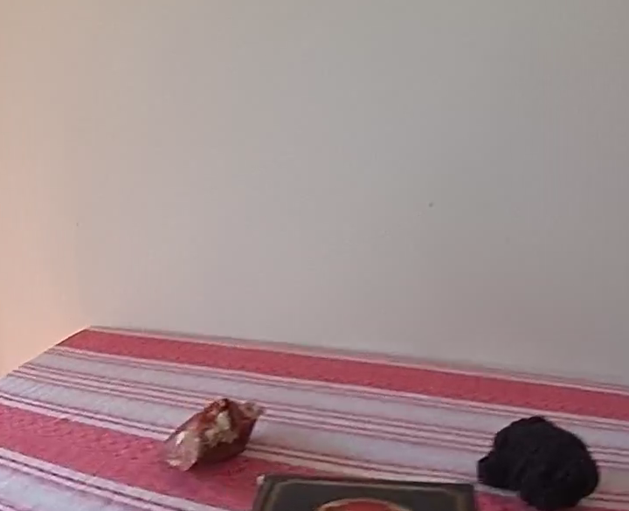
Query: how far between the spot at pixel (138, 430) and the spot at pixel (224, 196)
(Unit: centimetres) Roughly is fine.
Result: ~24 centimetres
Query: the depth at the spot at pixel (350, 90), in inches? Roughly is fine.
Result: Estimated at 18 inches.
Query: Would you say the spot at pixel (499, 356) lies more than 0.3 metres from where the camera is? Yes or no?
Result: Yes.
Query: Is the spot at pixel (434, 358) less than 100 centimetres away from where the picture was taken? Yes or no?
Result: Yes.
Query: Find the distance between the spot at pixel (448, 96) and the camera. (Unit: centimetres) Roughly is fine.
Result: 42 centimetres, roughly.
